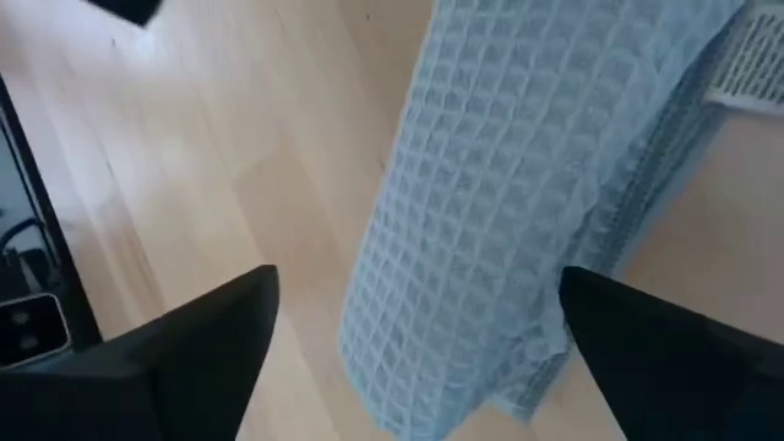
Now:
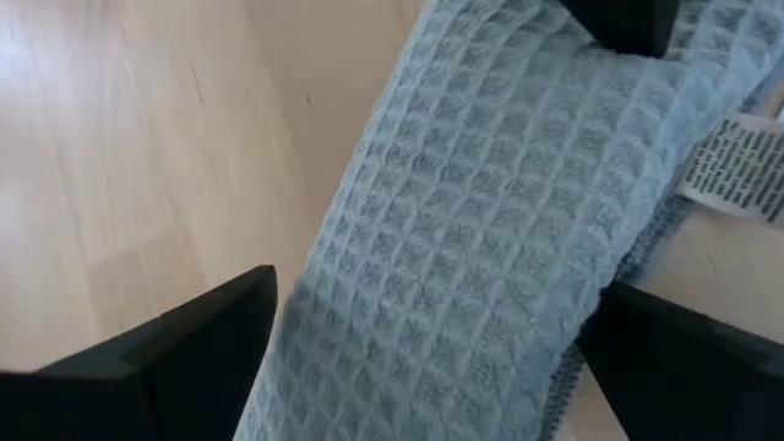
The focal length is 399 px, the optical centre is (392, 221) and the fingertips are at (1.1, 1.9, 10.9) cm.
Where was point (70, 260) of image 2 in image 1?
[220, 175]
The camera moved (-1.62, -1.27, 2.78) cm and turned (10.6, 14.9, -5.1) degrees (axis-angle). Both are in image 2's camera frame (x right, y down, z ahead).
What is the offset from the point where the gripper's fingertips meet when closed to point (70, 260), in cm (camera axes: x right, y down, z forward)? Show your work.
In image 1: (220, 175)
Lens distortion: small
With the camera's turn undone = (220, 175) rotated by (-10.6, -14.9, 5.1) degrees = (83, 225)
Parallax in y = 225 − 260 = -35 px
Pixels from centre = 225 − 221 = 4 px
Depth = (focal length × move down − pixels from centre × move ahead) ÷ parallax = (399 × (-1.27) − 4 × 2.78) ÷ (-35) = (-506.73 − 11.12) ÷ (-35) = -517.85 ÷ (-35) = 14.8 cm
Right of the camera ≈ -12.2 cm
Down from the camera ≈ 1.4 cm
From the fingertips = (right, down, depth) − fingertips = (-12.2, 1.4, 14.8) − (1.1, 1.9, 10.9) = (-13.3, -0.5, 3.9) cm
Between the fingers? no
